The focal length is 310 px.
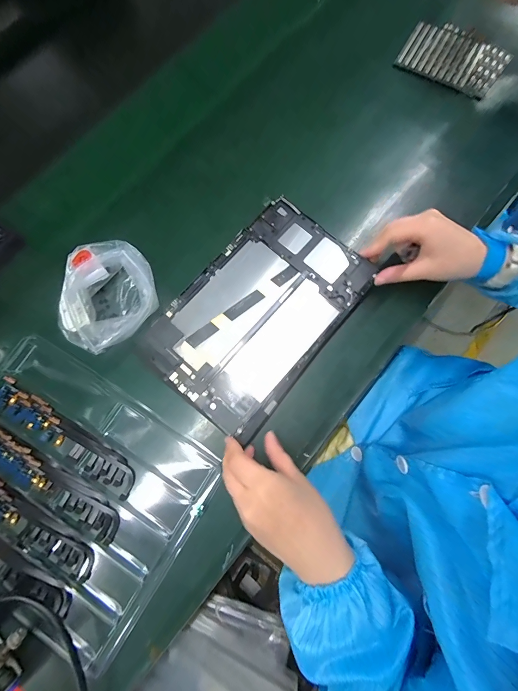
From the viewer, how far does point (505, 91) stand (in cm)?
45.6

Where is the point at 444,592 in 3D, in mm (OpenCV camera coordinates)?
(135, 179, 228)

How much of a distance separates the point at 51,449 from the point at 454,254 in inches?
18.21

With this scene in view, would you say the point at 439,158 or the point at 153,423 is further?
the point at 439,158

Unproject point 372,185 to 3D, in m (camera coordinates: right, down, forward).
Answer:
(0.150, -0.210, 0.413)

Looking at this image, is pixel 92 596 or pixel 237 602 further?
pixel 237 602

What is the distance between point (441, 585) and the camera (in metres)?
0.23

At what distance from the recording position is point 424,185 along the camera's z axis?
1.318 feet

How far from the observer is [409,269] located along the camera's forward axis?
33.3cm

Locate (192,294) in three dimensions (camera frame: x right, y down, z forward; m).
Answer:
(-0.074, -0.057, 0.348)

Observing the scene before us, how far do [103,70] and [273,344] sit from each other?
92.0cm

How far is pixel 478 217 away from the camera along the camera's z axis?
402 millimetres

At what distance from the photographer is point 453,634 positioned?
204 millimetres

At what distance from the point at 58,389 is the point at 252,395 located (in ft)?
0.72

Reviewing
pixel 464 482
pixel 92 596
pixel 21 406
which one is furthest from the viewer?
pixel 21 406

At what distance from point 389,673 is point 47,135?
1150 millimetres

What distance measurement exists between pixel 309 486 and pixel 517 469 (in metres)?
0.16

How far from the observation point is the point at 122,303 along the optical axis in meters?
0.37

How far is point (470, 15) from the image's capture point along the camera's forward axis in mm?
481

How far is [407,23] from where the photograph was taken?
0.46m

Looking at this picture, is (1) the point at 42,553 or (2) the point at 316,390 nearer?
(1) the point at 42,553

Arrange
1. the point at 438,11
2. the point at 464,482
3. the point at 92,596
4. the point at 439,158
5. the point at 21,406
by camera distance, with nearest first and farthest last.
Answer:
the point at 464,482, the point at 92,596, the point at 21,406, the point at 439,158, the point at 438,11

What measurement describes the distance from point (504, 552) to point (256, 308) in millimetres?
273
